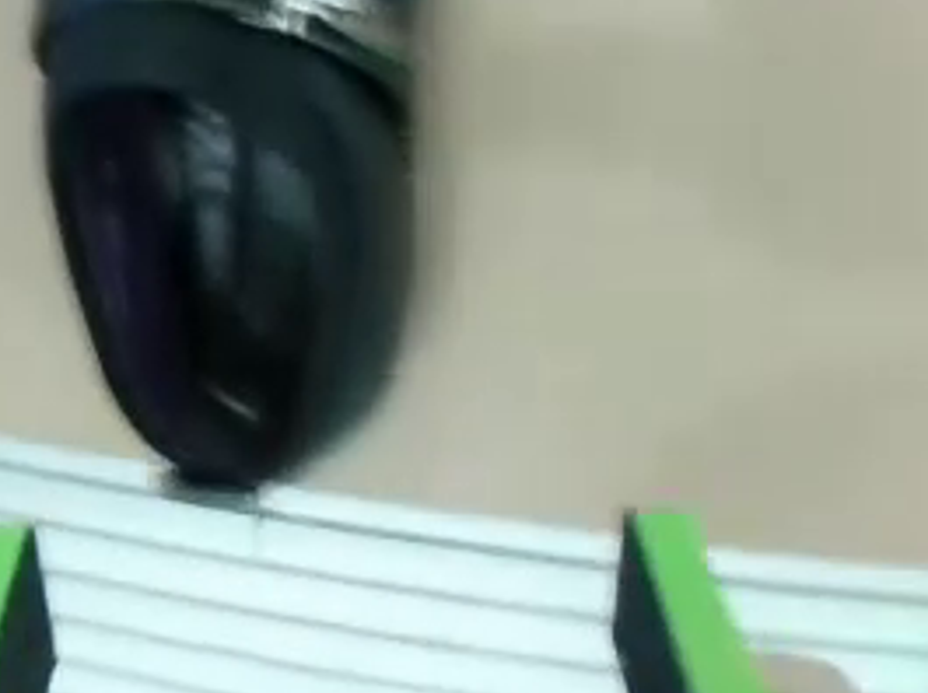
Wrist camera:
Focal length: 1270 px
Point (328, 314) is 8.2 centimeters above the table.
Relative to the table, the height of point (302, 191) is 8.6 centimeters.
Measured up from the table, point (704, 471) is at 0.0 centimeters.
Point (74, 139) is 9.4 centimeters above the table.
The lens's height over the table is 32.5 centimeters.
